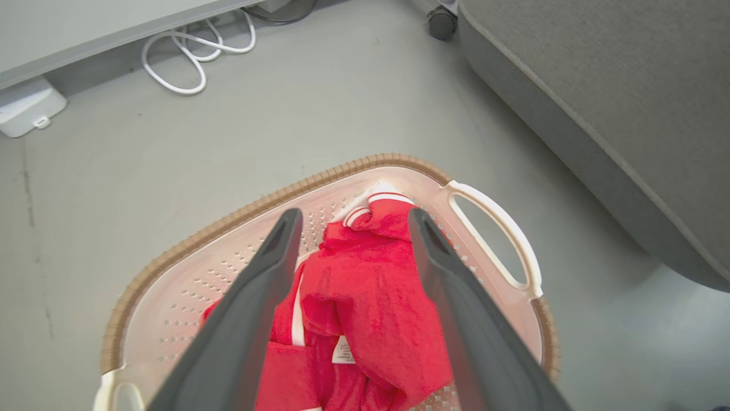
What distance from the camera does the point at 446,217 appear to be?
257 mm

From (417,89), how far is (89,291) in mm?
551

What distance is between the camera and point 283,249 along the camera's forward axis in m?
0.087

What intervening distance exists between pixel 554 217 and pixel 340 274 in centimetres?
35.3

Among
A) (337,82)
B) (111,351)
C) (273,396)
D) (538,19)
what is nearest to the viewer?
(111,351)

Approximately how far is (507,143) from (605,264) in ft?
0.757

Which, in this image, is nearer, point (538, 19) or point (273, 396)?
point (273, 396)

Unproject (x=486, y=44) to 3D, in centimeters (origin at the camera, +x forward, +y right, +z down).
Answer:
(40.1, 17.8, -22.3)

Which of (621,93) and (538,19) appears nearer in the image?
(621,93)

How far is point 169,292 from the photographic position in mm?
215

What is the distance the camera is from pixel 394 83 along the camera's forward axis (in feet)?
1.645

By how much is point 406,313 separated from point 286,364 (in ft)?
0.426

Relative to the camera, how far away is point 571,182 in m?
0.447

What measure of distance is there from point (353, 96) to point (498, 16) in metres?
0.238

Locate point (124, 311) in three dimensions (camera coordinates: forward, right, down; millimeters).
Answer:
(184, -163, 78)

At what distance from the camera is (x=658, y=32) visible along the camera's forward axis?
240mm

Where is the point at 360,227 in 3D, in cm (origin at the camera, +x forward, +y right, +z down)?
(25.9, -0.3, 2.8)

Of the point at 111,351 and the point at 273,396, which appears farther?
the point at 273,396

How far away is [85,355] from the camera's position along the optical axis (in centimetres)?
28.8

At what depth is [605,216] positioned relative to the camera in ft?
1.400

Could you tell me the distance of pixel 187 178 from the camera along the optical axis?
0.386 m

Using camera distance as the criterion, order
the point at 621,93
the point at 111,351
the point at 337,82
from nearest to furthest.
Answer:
the point at 111,351 → the point at 621,93 → the point at 337,82

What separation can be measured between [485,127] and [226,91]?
43.9 cm
